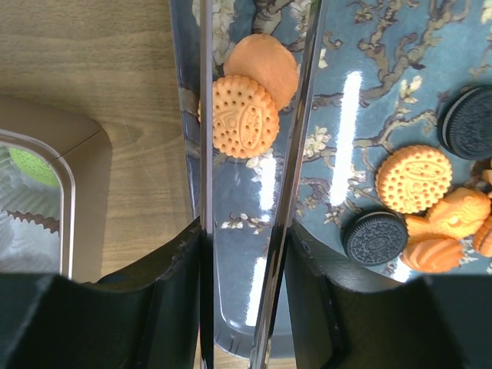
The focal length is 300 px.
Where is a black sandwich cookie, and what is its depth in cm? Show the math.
Pixel: (377, 236)
Opposite edges: (344, 248), (405, 228)
Span in the image = sqrt((405 - 344)^2 + (248 - 228)^2) = 64 px
True span: about 4.5 cm
Distance from the camera = focal length * true span / span in the image = 300 * 4.5 / 64 = 21.1 cm
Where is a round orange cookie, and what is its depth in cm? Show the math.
Pixel: (413, 177)
Opposite edges: (384, 202), (443, 154)
Span in the image = sqrt((443 - 384)^2 + (202 - 154)^2) = 76 px
True span: about 4.7 cm
Distance from the camera = focal length * true span / span in the image = 300 * 4.7 / 76 = 18.6 cm
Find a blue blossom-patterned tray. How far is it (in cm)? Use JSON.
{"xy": [405, 55], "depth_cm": 17.4}
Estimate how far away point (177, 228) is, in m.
0.23
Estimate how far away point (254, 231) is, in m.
0.22
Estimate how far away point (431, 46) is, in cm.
17.3
